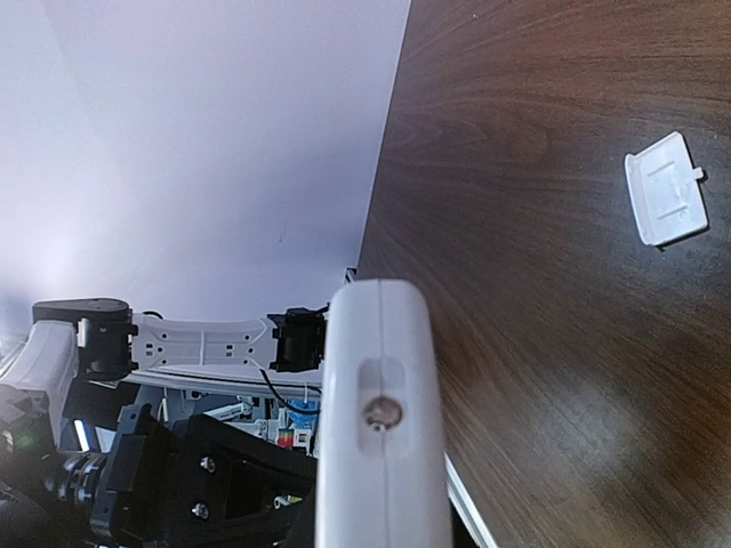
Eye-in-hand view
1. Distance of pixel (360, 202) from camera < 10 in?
no
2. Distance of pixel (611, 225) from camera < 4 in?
no
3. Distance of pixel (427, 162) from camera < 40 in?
yes
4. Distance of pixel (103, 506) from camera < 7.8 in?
yes
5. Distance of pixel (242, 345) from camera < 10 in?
no
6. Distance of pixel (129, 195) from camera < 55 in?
yes
